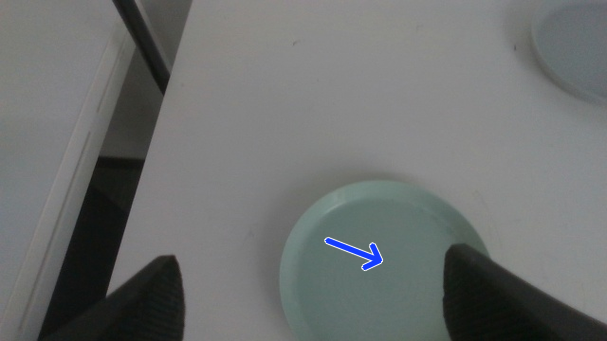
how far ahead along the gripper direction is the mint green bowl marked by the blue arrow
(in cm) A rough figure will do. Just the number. 22
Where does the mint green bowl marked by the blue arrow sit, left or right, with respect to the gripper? right
